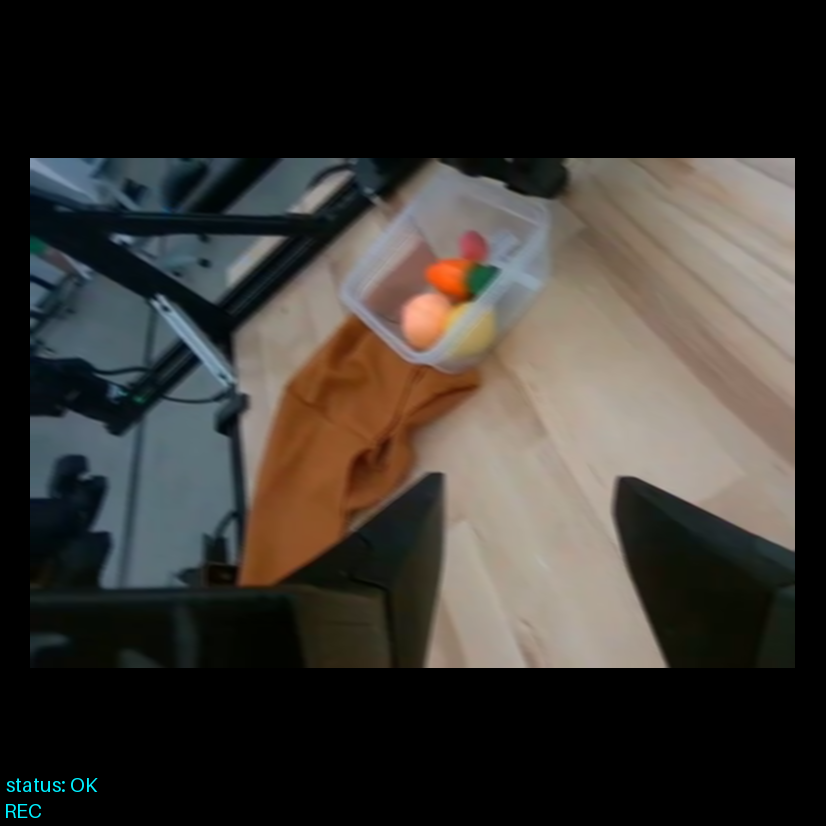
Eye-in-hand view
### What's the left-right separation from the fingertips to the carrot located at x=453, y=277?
It comes to 3.5 cm to the left.

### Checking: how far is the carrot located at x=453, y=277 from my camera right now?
It's roughly 43.3 cm from the lens.

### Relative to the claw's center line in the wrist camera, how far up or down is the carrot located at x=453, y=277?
Looks like 2.6 cm up.

